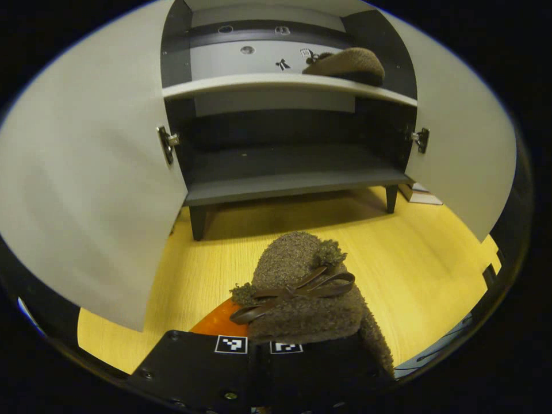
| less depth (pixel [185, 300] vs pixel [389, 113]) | pixel [185, 300] |
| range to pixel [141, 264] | 0.127 m |
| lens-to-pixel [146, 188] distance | 0.154 m |
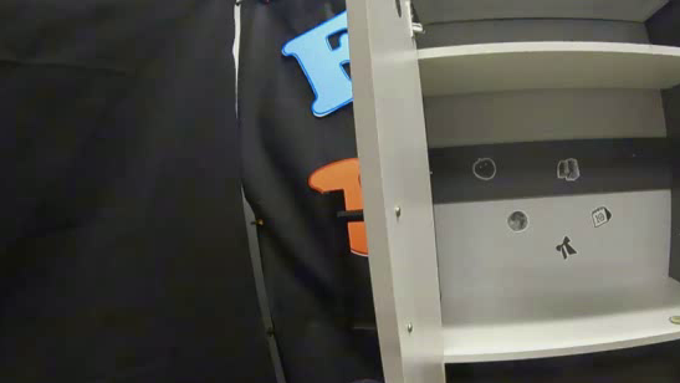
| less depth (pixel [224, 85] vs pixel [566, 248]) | pixel [566, 248] |
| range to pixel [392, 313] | 0.228 m |
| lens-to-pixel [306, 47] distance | 1.030 m |
